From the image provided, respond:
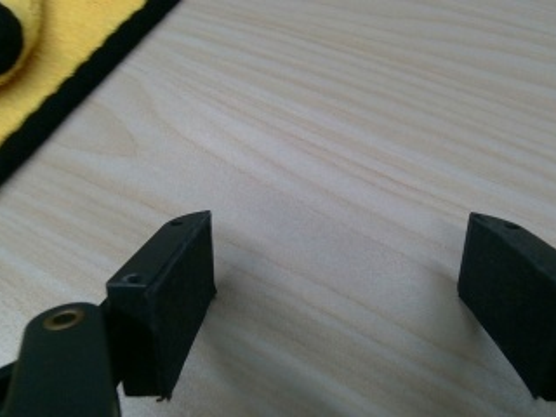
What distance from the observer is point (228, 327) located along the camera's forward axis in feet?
0.33

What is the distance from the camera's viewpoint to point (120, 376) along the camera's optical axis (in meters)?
0.07

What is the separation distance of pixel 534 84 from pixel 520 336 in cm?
11.5

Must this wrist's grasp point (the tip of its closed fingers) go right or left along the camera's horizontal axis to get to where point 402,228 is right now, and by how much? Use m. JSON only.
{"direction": "right", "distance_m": 0.022}

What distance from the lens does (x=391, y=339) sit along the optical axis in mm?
95

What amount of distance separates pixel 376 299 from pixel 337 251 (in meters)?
0.02

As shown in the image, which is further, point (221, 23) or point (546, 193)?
point (221, 23)

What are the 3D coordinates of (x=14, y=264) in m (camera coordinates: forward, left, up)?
(0.113, 0.076, -0.016)

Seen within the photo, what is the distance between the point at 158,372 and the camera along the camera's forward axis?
6.6 centimetres

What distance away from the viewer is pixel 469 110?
13.4 centimetres

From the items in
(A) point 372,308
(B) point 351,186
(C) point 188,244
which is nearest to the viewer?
(C) point 188,244

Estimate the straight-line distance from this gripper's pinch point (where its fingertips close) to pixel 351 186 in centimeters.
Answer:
1.9

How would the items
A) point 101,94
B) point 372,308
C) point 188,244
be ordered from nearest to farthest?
point 188,244
point 372,308
point 101,94

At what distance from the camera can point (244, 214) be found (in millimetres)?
117

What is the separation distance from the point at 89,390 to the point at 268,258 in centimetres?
6.4

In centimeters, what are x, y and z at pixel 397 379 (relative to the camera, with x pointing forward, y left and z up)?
(9.1, -2.9, -4.2)

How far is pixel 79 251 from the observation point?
0.11 metres

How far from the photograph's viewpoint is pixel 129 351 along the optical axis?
6.5cm

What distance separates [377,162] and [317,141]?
22mm

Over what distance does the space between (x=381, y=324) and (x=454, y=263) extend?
2.8cm

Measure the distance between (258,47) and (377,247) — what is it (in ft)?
0.33

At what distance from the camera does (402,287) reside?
4.03 inches

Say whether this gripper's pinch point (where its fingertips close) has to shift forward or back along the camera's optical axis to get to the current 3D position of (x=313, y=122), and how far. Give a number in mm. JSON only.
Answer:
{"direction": "forward", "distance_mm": 23}

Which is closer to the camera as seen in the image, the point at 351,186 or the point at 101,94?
the point at 351,186

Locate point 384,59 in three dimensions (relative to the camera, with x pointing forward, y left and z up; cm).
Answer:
(15.0, -4.3, 6.0)

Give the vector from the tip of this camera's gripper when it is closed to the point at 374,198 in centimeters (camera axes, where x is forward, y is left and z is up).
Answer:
(0.6, -1.5, 1.2)

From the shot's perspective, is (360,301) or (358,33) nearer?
(360,301)
